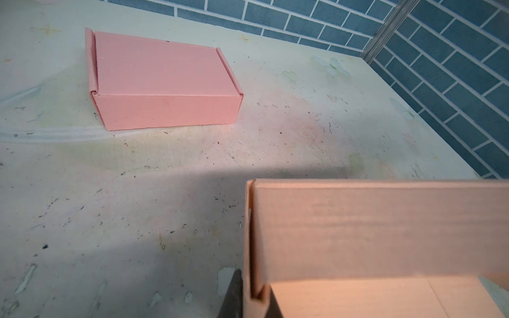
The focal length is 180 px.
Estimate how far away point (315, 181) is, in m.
0.08
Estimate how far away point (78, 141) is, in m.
0.18
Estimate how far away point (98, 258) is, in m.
0.14
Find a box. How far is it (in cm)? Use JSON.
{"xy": [158, 83], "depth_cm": 18.8}
